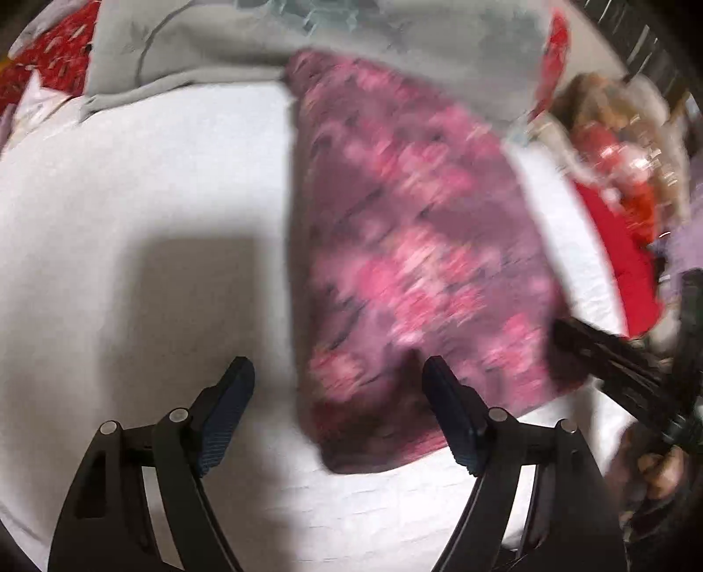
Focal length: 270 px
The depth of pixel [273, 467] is 10.5 centimetres.
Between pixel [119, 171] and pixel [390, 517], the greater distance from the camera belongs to pixel [119, 171].
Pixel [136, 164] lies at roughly 14.6 centimetres from the camera.
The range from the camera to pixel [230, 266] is 13.6 centimetres.
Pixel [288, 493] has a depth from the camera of 10.1 centimetres.
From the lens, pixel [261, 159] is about 17.1 centimetres away.
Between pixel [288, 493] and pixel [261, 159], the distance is 20.3 centimetres.
